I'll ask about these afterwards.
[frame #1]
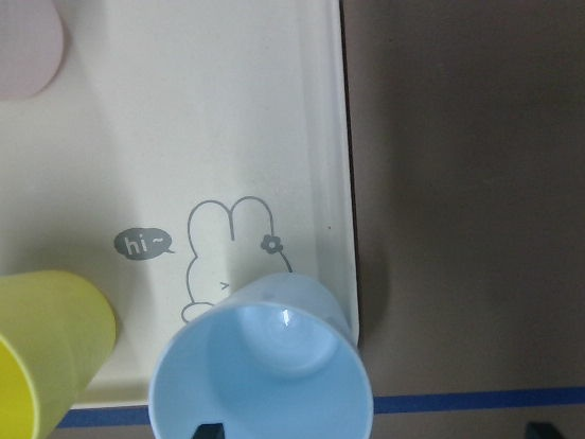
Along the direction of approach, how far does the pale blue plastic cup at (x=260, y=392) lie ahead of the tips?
63 mm.
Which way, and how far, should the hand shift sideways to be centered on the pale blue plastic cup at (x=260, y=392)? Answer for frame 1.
Left 50 mm.
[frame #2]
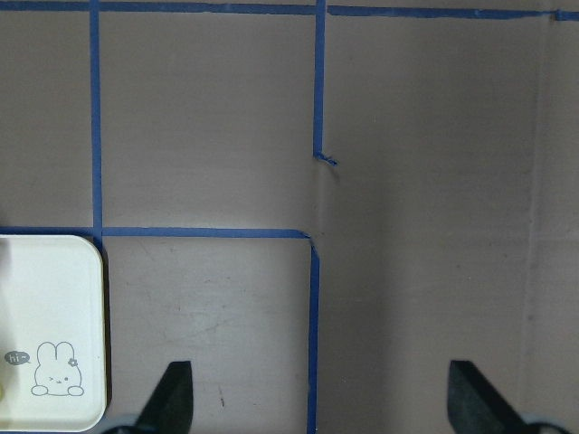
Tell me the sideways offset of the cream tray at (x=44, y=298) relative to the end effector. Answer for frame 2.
Left 287 mm.
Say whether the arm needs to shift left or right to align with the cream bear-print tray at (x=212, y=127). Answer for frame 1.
Left.
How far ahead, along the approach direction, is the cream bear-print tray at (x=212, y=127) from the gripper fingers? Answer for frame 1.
76 mm.
